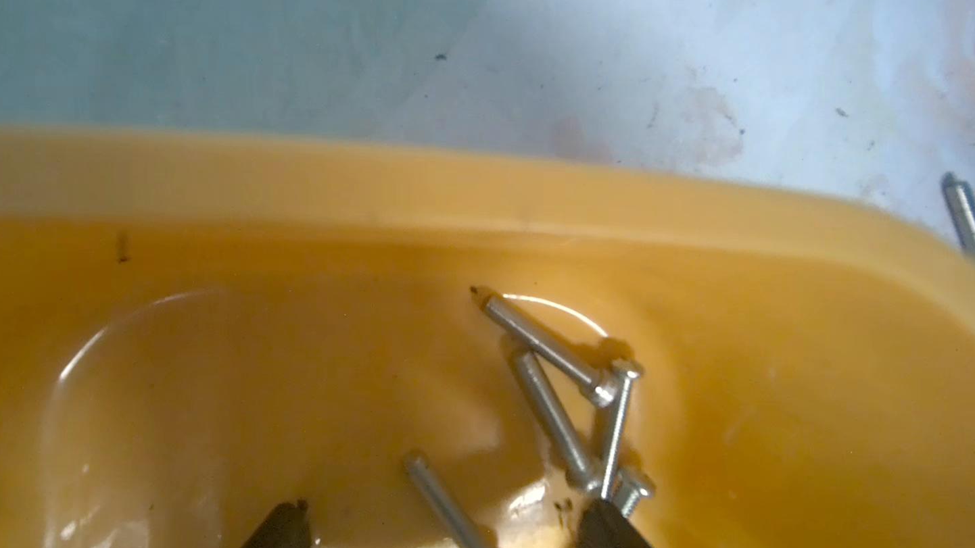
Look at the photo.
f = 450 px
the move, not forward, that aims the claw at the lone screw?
Right by 0.3 centimetres; down by 0.7 centimetres.

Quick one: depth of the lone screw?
10.0 centimetres.

